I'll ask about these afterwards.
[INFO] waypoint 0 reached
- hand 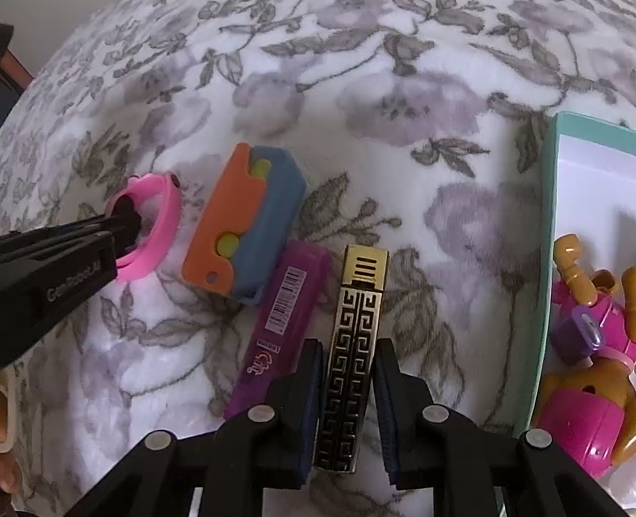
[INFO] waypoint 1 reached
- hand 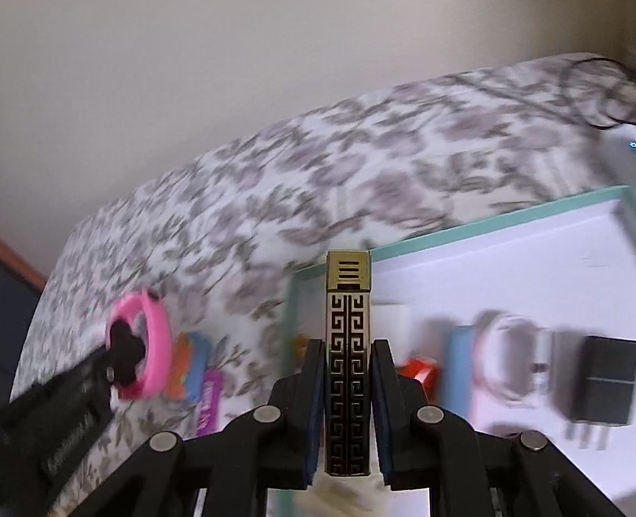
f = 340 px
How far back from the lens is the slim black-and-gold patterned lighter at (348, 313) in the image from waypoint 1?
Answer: 12 cm.
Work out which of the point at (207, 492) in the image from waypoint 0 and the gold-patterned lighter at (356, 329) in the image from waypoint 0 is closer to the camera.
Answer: The point at (207, 492) in the image from waypoint 0.
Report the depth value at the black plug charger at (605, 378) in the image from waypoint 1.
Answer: 13 cm.
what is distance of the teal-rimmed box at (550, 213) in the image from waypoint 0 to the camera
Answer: 10 cm.
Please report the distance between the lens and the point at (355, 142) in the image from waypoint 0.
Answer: 16 cm.
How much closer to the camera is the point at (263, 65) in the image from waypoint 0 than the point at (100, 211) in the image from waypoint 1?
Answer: 55 cm.
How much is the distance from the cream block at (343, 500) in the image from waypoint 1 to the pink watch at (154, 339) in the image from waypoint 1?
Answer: 15 cm.
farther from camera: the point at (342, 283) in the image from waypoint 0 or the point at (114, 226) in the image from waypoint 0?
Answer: The point at (114, 226) in the image from waypoint 0.
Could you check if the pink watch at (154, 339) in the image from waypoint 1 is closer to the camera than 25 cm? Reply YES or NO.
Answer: YES.
